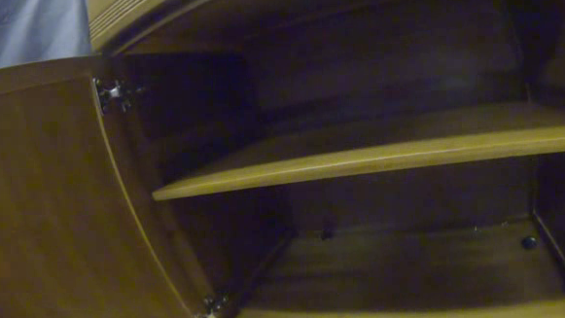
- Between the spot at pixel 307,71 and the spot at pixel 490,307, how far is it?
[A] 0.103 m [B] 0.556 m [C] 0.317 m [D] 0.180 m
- B
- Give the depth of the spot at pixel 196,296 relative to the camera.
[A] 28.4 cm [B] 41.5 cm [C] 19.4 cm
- B
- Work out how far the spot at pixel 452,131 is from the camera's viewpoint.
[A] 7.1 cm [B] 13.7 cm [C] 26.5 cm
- C
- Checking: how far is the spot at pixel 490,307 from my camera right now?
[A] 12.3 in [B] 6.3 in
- A
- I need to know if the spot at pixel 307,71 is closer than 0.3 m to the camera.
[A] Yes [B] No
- B
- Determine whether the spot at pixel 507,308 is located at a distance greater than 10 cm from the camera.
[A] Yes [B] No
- A
